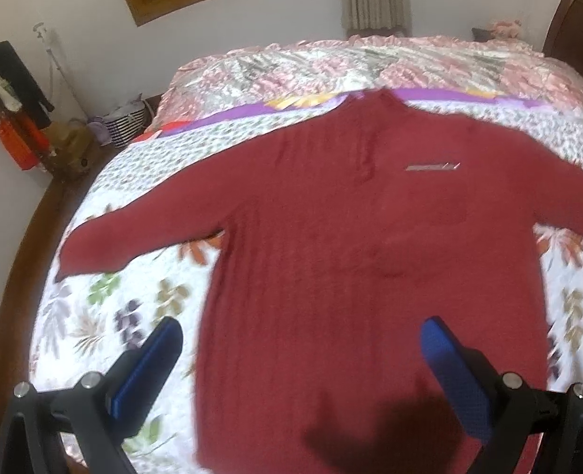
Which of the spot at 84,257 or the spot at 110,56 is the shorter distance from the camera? The spot at 84,257.
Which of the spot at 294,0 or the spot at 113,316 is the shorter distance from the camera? The spot at 113,316.
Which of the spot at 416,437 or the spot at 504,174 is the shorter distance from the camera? The spot at 416,437.
